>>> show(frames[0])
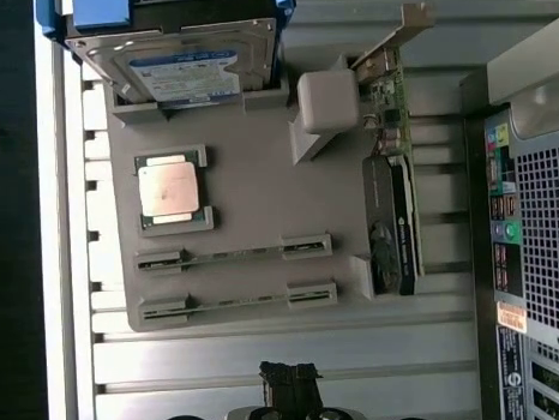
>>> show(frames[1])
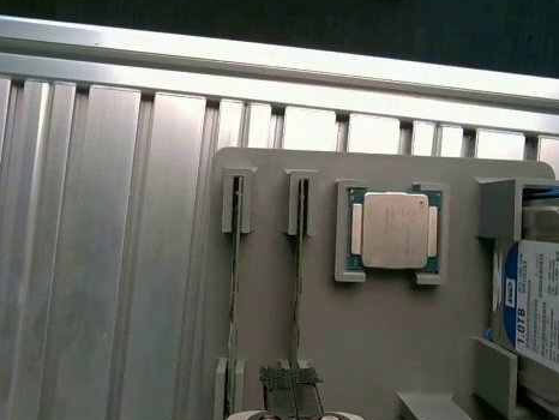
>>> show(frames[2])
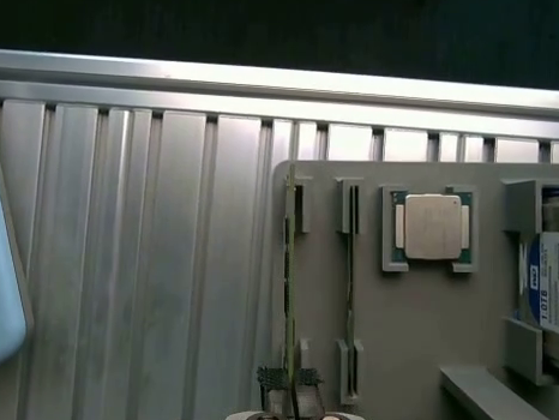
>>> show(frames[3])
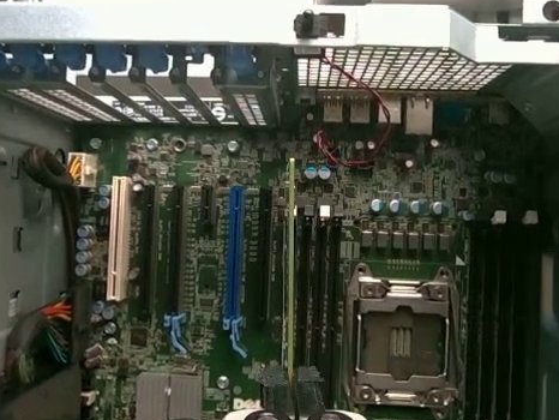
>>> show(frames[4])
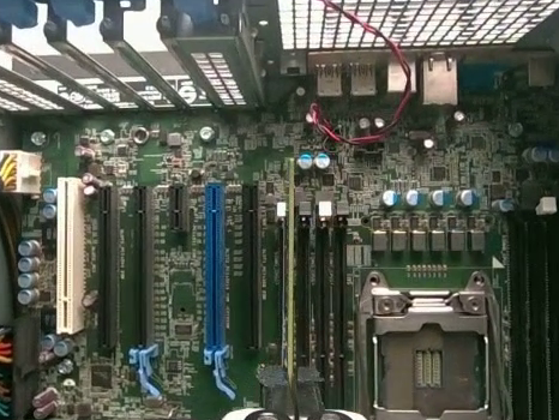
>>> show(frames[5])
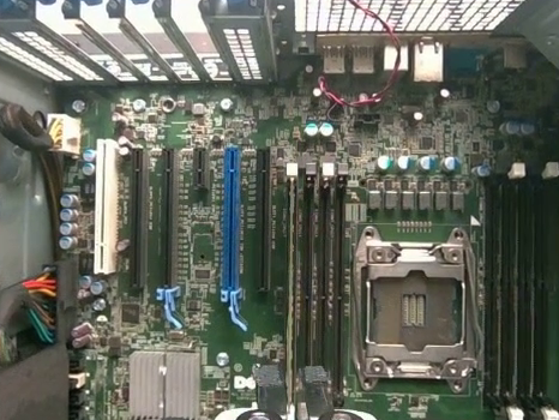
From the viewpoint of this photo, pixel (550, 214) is 300 millimetres away.
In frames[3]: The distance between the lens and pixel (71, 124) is 333 millimetres.
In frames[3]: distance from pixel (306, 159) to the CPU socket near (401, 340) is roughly 140 millimetres
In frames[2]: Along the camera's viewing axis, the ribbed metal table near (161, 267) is 337 millimetres out.
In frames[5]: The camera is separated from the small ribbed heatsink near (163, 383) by 301 millimetres.
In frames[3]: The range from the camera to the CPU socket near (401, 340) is 325 millimetres.
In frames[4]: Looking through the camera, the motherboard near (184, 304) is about 267 millimetres away.
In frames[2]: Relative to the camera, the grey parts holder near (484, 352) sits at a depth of 327 millimetres.
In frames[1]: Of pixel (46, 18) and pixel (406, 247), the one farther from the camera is pixel (46, 18).
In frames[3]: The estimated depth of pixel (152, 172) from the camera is 336 millimetres.
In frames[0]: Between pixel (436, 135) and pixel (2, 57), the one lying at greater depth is pixel (2, 57).
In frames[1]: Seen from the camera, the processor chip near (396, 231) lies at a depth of 269 millimetres.
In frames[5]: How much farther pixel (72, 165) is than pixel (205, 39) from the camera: 81 millimetres.
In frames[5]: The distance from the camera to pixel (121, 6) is 201 millimetres.
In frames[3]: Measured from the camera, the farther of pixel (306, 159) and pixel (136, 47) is pixel (306, 159).
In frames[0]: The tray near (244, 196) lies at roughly 364 millimetres from the camera.
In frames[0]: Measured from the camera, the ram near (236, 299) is 364 millimetres away.
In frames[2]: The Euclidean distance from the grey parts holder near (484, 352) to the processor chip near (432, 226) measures 96 millimetres.
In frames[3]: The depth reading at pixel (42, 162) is 277 millimetres.
